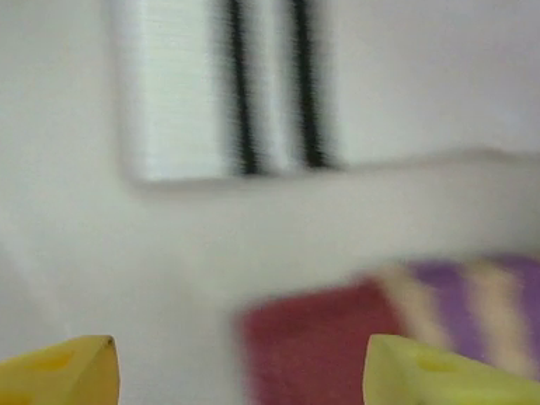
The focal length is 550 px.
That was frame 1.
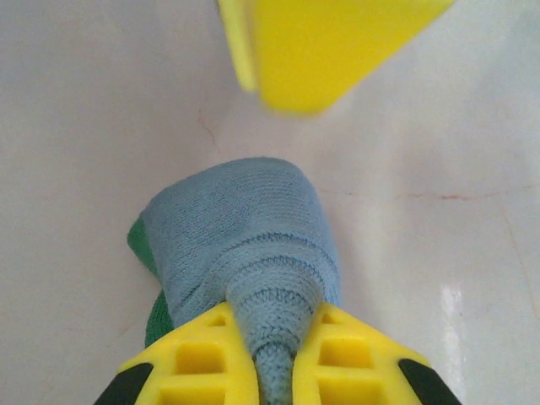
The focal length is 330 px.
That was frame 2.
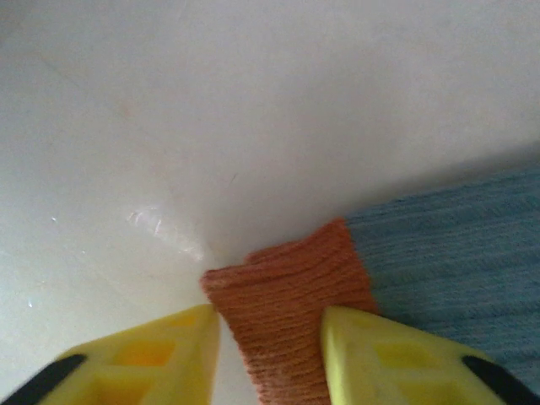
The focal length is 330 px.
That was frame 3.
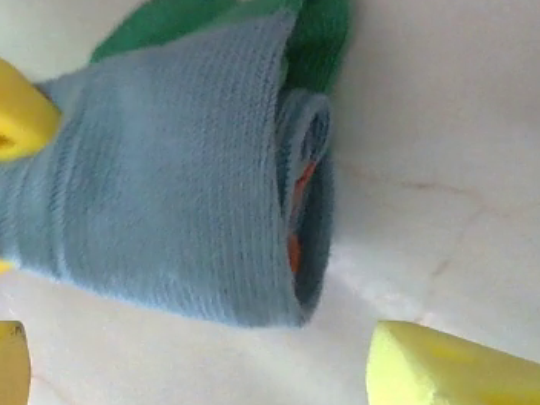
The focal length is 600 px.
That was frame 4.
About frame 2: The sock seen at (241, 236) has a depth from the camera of 9.6 cm.
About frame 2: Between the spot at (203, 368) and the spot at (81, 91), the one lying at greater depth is the spot at (81, 91).
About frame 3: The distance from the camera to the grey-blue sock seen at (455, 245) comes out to 8.0 cm.
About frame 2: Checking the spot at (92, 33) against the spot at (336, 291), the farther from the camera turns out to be the spot at (92, 33).
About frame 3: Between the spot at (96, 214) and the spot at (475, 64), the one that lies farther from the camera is the spot at (96, 214).
